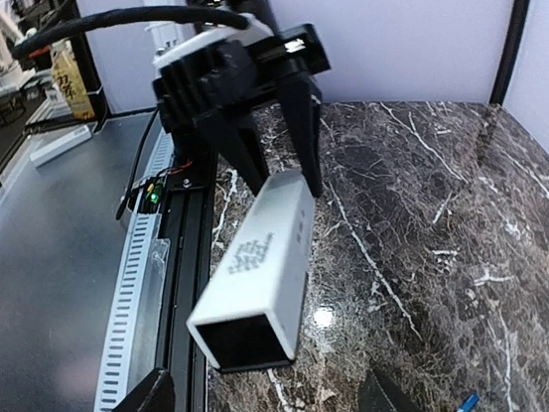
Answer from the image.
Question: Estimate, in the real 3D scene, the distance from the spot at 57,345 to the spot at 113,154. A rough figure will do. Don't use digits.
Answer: Forty centimetres.

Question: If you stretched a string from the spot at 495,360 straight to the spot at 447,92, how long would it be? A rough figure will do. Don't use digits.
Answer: Sixty-seven centimetres.

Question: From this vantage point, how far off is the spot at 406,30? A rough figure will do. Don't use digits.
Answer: Sixty-four centimetres.

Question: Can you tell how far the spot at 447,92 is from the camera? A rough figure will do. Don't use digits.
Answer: Seventy-five centimetres.

